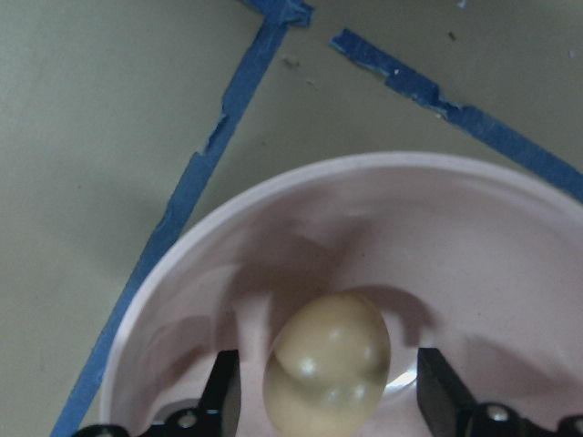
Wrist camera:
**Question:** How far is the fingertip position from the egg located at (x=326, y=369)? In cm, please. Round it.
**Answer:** About 2cm.

